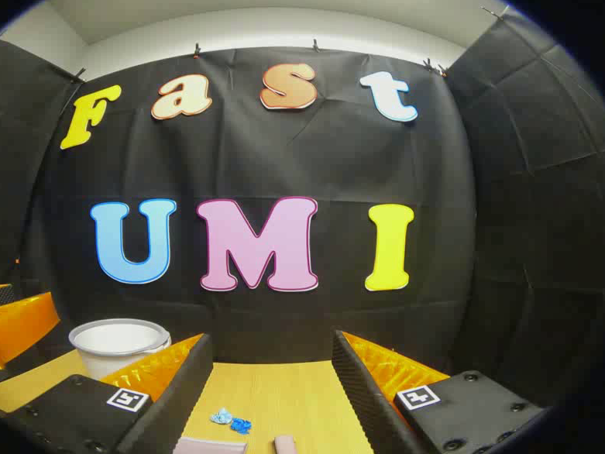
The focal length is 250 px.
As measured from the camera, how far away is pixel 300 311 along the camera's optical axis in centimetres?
66.6

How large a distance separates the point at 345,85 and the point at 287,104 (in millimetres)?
275

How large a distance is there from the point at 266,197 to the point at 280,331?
1.444 feet

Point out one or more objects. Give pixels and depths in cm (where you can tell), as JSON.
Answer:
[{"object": "trash", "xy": [226, 418]}, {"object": "white garbage bin", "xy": [117, 342], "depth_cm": 38.6}, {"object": "desktop", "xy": [299, 397], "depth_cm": 48.3}]

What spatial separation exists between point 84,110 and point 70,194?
443mm

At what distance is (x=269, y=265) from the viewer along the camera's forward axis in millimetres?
664

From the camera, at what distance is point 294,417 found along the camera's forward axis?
393 millimetres

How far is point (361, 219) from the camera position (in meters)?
0.71

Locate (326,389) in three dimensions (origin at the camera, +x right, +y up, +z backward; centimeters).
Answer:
(8.1, -48.1, -52.0)

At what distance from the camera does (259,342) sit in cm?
64.7

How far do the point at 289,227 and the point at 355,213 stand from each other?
0.20 metres

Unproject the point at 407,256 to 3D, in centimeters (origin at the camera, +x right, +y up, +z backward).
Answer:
(33.0, -10.0, -72.3)

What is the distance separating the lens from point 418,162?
778mm

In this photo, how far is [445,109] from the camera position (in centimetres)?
84.7

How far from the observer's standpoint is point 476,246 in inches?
29.64
